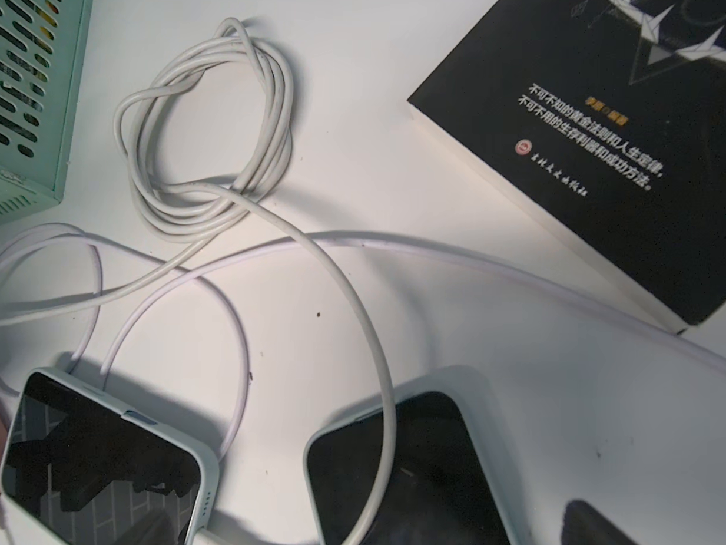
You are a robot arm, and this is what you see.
Compute the depth of the surface at (123, 223) in camera coordinates. I need it in centimetres. Answer: 26.8 centimetres
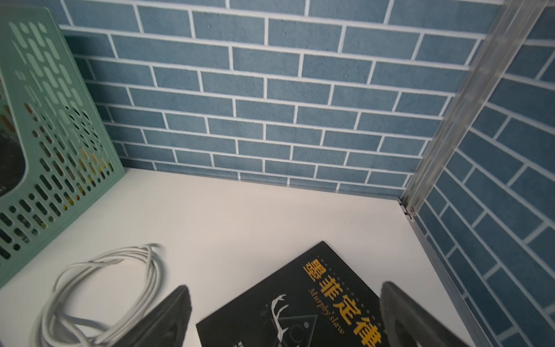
Compute the depth of the surface at (229, 30) in camera coordinates. I need it in centimetres. Answer: 33.2 centimetres
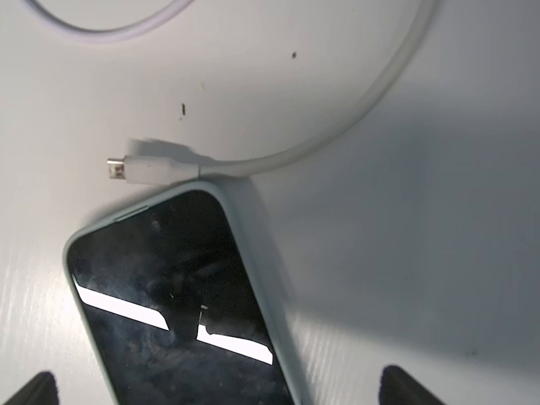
Compute the depth of the surface at (421, 62) in camera coordinates. I need it in centimetres. Answer: 12.8 centimetres
